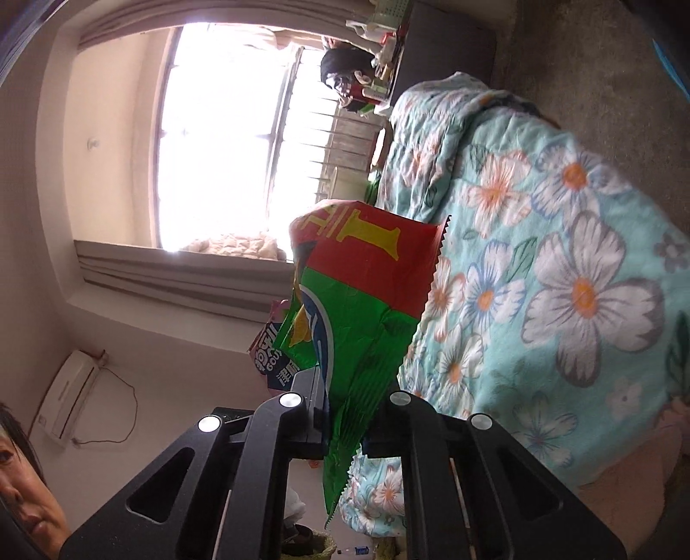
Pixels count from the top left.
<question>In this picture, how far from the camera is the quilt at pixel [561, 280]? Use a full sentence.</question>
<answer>The range from the camera to the quilt at pixel [561, 280] is 0.3 feet.</answer>
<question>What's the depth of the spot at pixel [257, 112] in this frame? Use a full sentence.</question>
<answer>The z-distance from the camera to the spot at pixel [257, 112] is 6.6 feet.</answer>
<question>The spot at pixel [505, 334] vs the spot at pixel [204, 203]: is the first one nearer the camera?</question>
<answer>Yes.</answer>
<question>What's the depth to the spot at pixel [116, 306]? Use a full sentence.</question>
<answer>The distance from the camera to the spot at pixel [116, 306] is 4.5 feet.</answer>
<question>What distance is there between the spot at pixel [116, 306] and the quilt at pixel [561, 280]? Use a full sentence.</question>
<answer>The Euclidean distance from the spot at pixel [116, 306] to the quilt at pixel [561, 280] measures 6.9 feet.</answer>
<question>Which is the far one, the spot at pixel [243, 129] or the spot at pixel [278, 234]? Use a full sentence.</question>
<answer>Given the spot at pixel [243, 129] and the spot at pixel [278, 234], the farther one from the lens is the spot at pixel [278, 234].</answer>
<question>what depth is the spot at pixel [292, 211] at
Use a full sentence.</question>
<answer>In camera coordinates, the spot at pixel [292, 211] has a depth of 8.2 feet.</answer>
